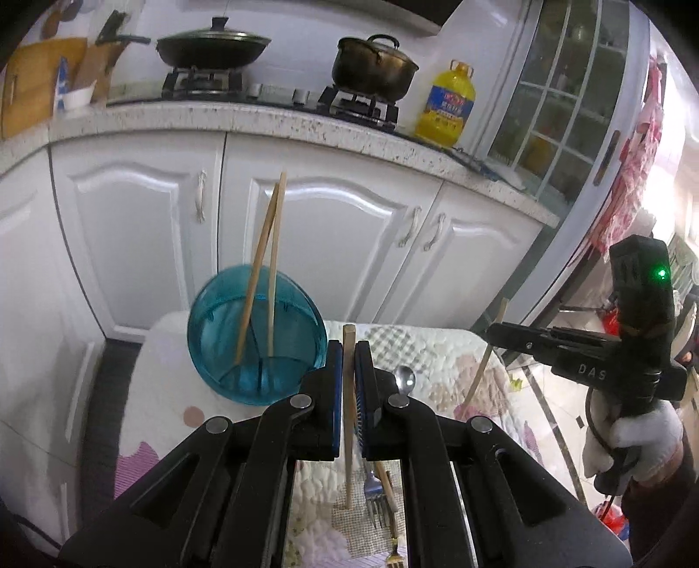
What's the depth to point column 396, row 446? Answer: 2.7 inches.
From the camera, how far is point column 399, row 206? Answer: 21.6 inches.
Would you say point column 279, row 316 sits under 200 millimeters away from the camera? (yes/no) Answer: No.
